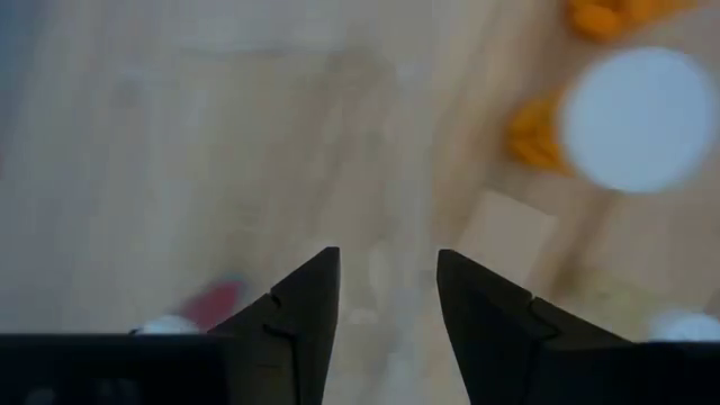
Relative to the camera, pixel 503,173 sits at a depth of 18.1cm.
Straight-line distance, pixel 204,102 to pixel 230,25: 3.9cm.
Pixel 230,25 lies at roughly 17.3cm from the camera.
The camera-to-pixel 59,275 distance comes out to 19.0cm.
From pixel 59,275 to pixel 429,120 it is 20.8cm.
